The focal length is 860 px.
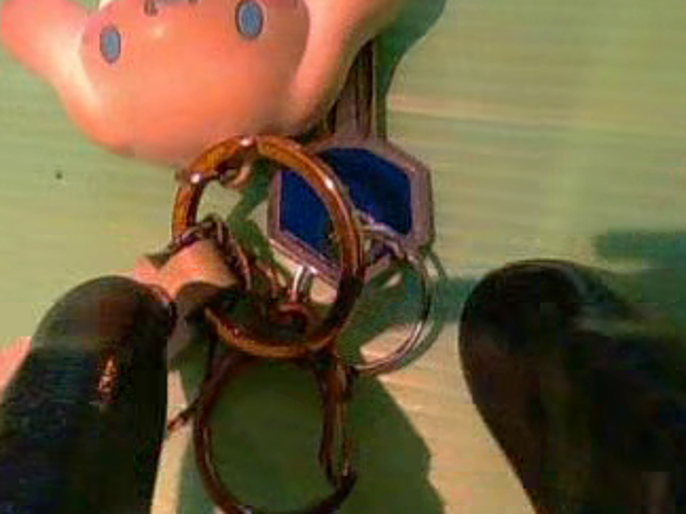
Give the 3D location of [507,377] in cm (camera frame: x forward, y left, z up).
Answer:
(9.9, -1.9, -1.4)

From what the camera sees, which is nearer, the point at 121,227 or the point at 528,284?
the point at 528,284

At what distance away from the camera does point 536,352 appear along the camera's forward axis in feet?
0.297

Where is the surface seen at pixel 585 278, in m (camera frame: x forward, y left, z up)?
(0.099, -0.027, -0.003)

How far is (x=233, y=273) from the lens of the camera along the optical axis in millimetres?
111

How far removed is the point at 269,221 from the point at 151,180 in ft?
0.071

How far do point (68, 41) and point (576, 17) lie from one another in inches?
2.64

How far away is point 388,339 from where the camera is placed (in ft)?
0.369

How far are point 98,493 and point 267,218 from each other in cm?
6.1

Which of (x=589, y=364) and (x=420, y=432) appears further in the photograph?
(x=420, y=432)

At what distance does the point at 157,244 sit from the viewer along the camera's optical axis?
0.398ft

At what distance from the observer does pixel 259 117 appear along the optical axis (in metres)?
0.109

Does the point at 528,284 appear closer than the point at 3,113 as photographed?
Yes

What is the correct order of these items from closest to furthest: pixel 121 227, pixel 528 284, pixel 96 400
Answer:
pixel 96 400, pixel 528 284, pixel 121 227

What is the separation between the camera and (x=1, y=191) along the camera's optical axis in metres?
0.131

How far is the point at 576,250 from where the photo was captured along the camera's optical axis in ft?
0.358

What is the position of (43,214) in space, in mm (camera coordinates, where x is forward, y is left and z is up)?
(128, 46, 6)

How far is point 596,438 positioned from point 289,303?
46 mm

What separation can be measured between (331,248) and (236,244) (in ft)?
0.046

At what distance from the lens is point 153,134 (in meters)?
0.107

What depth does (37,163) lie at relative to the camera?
0.130 meters

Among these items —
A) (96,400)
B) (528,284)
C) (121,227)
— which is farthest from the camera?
(121,227)
